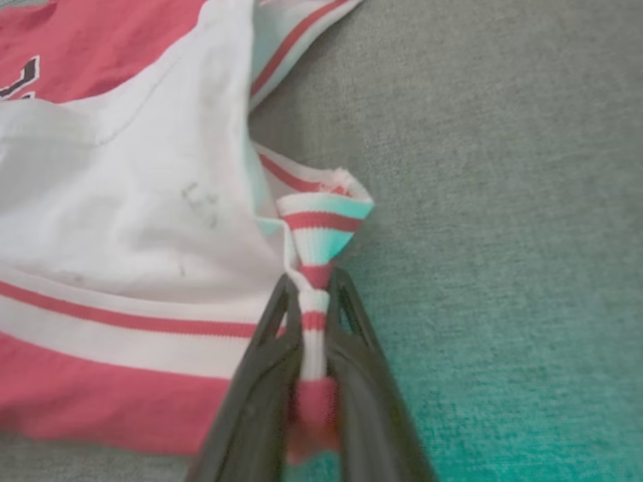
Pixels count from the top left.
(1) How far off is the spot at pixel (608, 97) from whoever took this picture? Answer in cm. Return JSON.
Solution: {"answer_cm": 11.9}
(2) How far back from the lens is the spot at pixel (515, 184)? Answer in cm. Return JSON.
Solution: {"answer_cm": 11.3}
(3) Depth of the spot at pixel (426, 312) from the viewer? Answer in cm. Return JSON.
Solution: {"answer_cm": 10.2}
